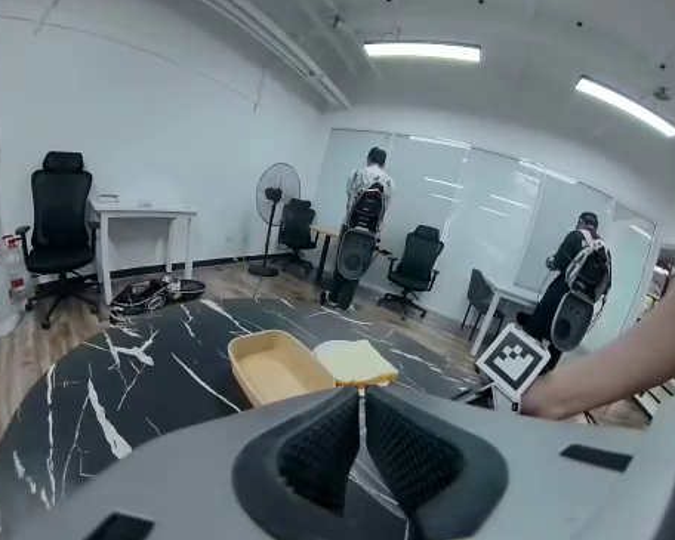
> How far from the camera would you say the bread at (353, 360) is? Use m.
About 0.39 m
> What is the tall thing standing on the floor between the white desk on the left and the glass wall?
A pedestal fan
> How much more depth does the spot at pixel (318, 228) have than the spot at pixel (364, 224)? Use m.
About 0.73 m
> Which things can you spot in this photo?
Gripper, marbled table, tan container, bread, office chairs, desks, fan, two people, backpacks, ceiling lights, an arm
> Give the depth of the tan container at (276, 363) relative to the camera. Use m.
About 0.37 m
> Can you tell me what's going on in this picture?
A gripper is held over a dark marbled table with a tan container and bread on it, while two people wearing backpacks stand farther back in an office-like room.
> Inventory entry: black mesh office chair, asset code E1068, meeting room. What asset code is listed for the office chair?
The office chair's asset code is E1068.
